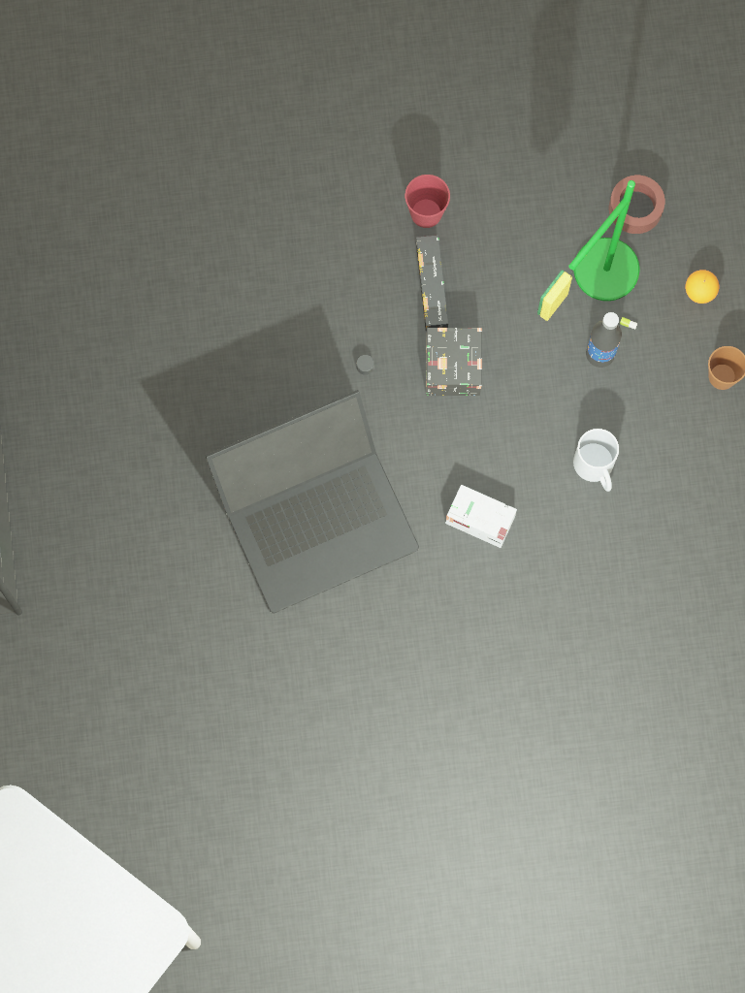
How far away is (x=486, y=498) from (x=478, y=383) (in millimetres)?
237

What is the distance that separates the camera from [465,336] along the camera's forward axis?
5.23 meters

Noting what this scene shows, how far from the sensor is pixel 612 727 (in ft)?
16.81

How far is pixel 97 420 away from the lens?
207.36 inches

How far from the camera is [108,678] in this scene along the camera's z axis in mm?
5143

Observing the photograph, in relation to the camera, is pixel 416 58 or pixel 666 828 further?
pixel 416 58

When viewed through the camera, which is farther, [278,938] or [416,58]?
[416,58]

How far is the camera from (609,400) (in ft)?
17.33

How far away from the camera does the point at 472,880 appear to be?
5053mm

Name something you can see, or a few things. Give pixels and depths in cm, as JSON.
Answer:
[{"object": "box", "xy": [453, 362], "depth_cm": 521.3}, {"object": "cup", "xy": [427, 200], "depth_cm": 537.6}]

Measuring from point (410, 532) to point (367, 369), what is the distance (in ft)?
1.14

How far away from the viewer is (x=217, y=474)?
5.10m

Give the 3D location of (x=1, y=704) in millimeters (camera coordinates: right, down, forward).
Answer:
(-736, 413, 5130)

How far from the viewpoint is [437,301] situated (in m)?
5.29

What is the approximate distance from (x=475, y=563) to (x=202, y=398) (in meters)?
0.65

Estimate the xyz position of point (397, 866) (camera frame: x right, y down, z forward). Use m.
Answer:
(0.048, 0.724, 5.059)

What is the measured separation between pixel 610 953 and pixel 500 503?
2.978 ft
